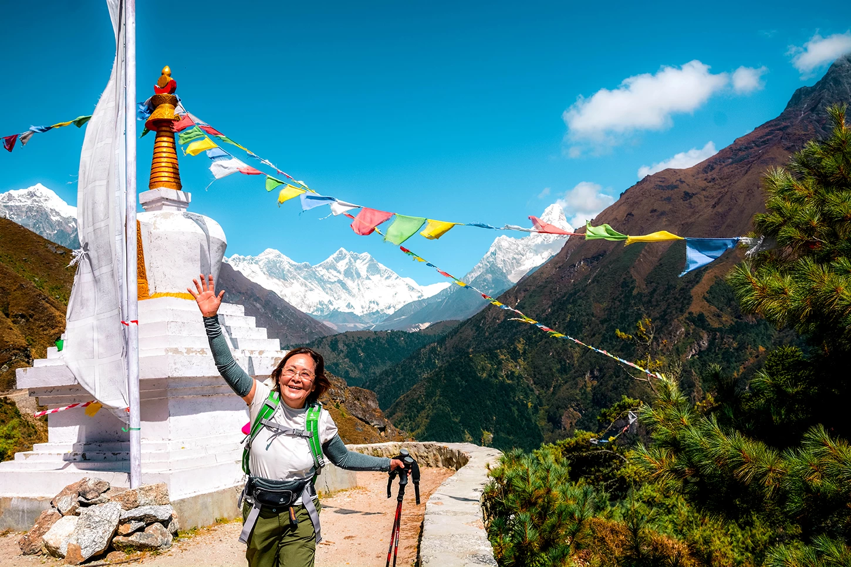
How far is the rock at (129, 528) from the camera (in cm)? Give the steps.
Edges: (117, 533), (144, 522)
True size ≈ 34.0 cm
Size in the image = √((144 - 117)² + (533 - 522)²) = 29 px
Focal length ≈ 580 px
Depth = focal length · true size / size in the image = 580 · 34.0 / 29 = 680.0 cm
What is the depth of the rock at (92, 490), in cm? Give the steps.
Edges: (79, 496), (102, 479)
True size ≈ 34.3 cm
Size in the image = √((102 - 79)² + (496 - 479)²) = 29 px
Depth = focal length · true size / size in the image = 580 · 34.3 / 29 = 686.0 cm
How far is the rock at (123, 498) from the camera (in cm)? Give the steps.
Edges: (109, 499), (138, 499)
True size ≈ 34.0 cm
Size in the image = 138 - 109 = 29 px
Depth = focal length · true size / size in the image = 580 · 34.0 / 29 = 680.0 cm
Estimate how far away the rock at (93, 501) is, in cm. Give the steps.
Edges: (78, 501), (110, 497)
True size ≈ 38.5 cm
Size in the image = √((110 - 78)² + (501 - 497)²) = 32 px
Depth = focal length · true size / size in the image = 580 · 38.5 / 32 = 697.8 cm
